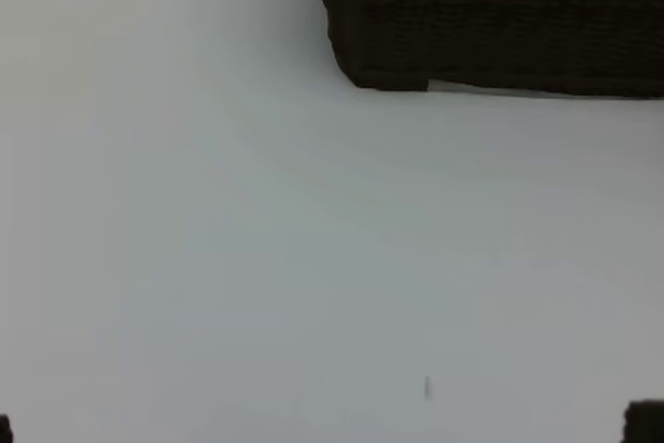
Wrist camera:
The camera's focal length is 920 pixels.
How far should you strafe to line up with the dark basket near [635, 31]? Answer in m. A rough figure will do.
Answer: Close to 0.18 meters right.
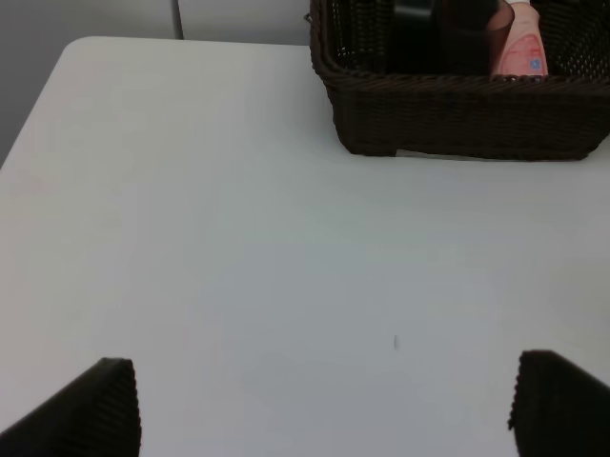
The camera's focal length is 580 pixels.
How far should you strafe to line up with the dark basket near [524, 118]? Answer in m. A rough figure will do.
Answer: Close to 0.18 meters right.
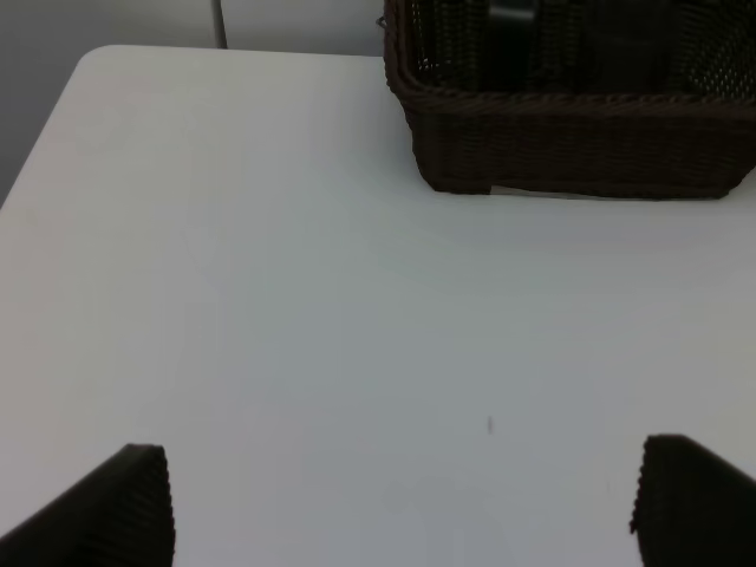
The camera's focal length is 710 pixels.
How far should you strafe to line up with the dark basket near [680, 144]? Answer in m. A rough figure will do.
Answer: Close to 0.20 meters right.
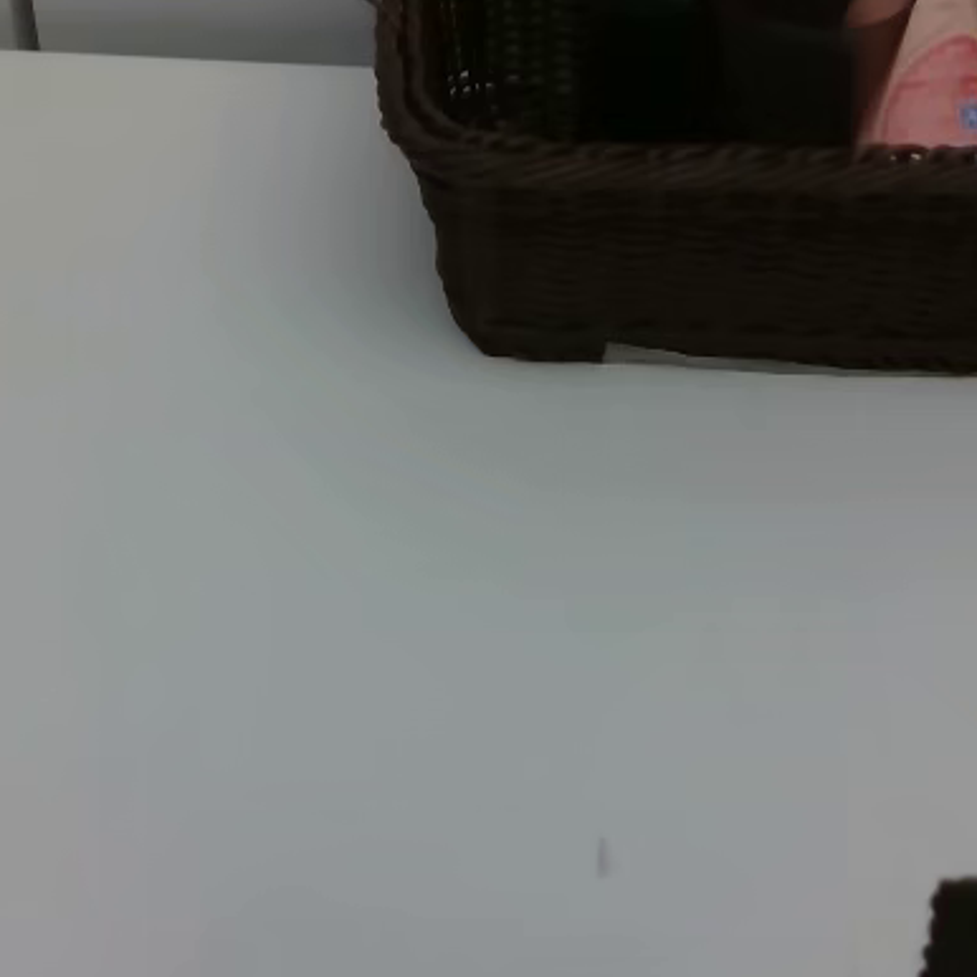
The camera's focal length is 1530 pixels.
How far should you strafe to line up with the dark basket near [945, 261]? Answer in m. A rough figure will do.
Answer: Close to 0.18 meters right.
